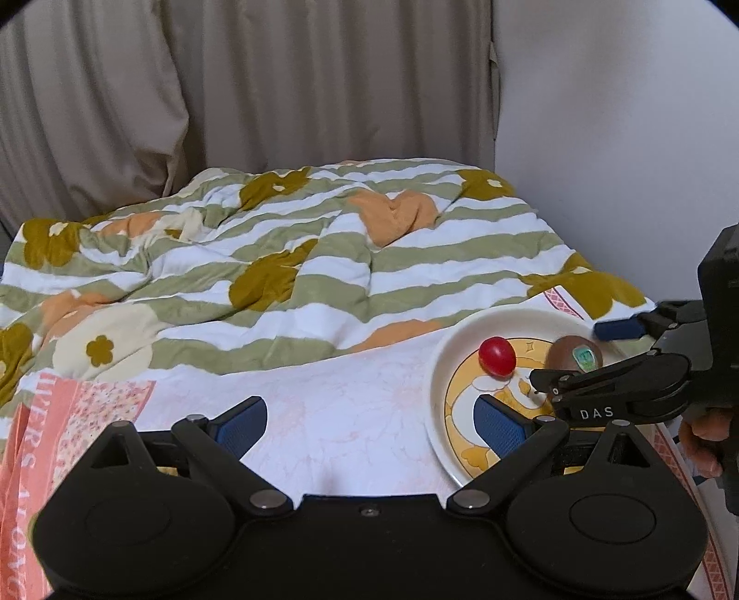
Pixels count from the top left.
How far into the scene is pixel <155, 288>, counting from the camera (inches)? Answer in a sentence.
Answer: From the viewpoint of this photo, pixel <155, 288> is 26.1 in away.
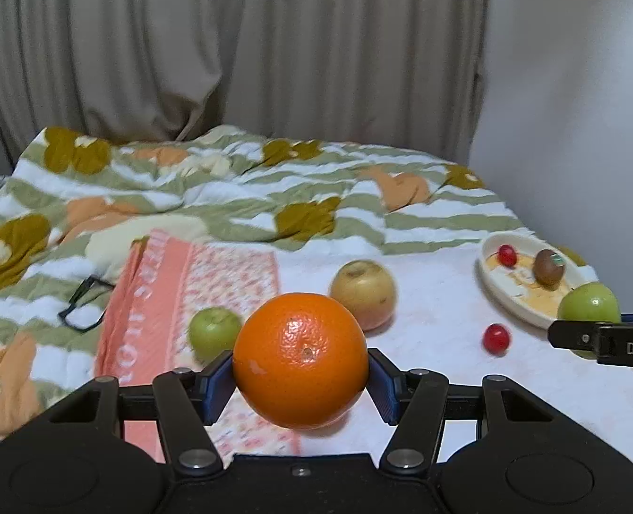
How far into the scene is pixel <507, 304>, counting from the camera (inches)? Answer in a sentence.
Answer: From the viewpoint of this photo, pixel <507, 304> is 15.2 in away.
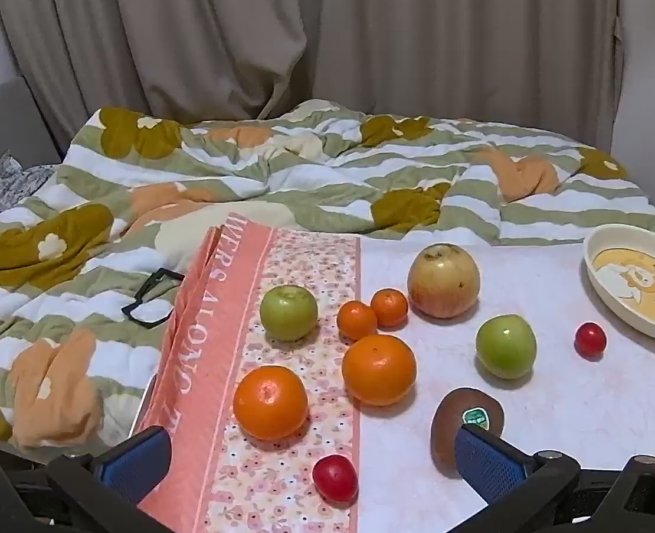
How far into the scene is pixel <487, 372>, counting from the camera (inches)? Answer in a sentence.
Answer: From the viewpoint of this photo, pixel <487, 372> is 14.3 in away.
